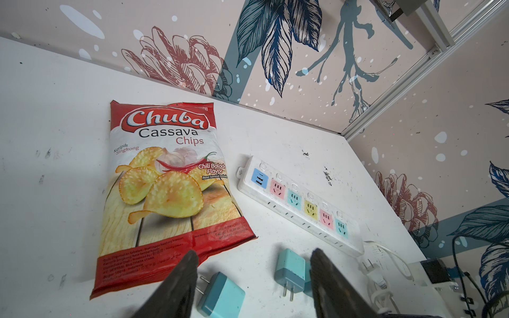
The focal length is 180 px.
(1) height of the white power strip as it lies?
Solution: It stands 3.2 cm high.
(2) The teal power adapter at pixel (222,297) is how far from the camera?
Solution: 21.3 cm or so.
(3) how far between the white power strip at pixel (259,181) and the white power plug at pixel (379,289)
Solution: ~32.7 cm
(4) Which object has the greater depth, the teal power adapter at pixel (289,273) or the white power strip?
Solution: Looks like the white power strip.
